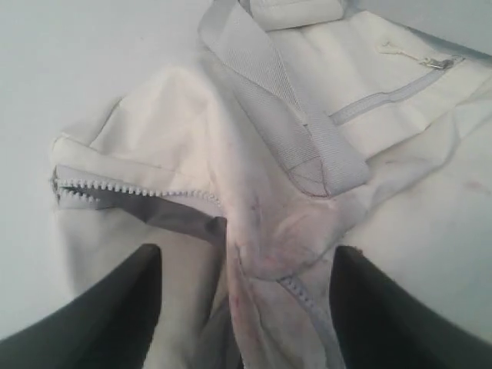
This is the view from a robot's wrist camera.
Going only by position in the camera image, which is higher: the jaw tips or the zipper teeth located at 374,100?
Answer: The zipper teeth located at 374,100 is higher in the camera image.
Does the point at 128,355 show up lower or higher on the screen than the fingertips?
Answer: The point at 128,355 is lower in the camera image.
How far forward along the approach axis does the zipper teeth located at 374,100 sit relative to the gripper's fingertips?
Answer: Looks like 0.181 m.
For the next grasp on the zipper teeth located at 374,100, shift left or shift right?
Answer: Should be right.
